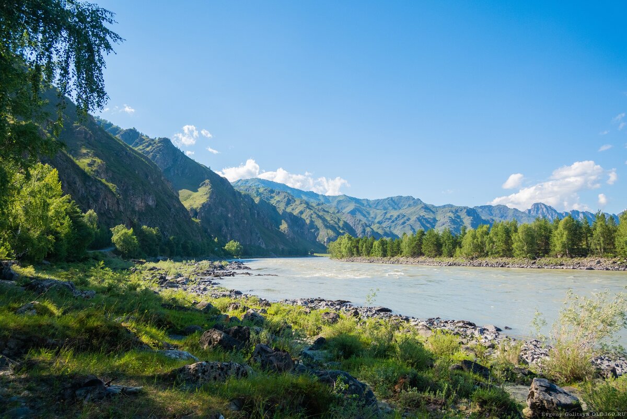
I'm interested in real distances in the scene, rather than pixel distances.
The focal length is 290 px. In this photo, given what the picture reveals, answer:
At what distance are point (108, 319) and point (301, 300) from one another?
22599 millimetres

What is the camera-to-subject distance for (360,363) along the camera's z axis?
36.2ft

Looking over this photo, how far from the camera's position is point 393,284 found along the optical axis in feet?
148

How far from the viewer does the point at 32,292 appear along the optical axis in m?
11.4

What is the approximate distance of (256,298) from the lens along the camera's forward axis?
28.4 meters

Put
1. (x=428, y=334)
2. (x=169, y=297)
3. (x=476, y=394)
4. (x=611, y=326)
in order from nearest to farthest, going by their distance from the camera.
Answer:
(x=476, y=394) < (x=611, y=326) < (x=428, y=334) < (x=169, y=297)

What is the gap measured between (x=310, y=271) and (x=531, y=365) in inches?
2580

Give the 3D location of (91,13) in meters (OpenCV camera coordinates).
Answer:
(-8.09, -7.11, 10.71)

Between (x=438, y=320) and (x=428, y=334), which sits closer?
(x=428, y=334)

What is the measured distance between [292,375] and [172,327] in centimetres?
843

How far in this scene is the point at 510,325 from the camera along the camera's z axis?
20656mm

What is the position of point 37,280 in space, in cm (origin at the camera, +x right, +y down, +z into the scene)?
(-1363, 348, 1453)

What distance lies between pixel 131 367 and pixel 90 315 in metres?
3.79

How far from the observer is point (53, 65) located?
10609 mm

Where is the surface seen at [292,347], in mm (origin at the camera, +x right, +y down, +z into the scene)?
(-804, 5372, 11469)

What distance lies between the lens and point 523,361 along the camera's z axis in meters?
12.9

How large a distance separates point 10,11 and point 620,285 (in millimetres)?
62091

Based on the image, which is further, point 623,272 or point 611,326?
point 623,272

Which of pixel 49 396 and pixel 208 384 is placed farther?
pixel 208 384

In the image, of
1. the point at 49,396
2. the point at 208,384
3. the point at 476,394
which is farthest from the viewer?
the point at 476,394

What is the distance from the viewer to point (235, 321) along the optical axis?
15906 millimetres

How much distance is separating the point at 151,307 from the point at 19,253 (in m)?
23.0

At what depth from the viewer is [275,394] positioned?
227 inches
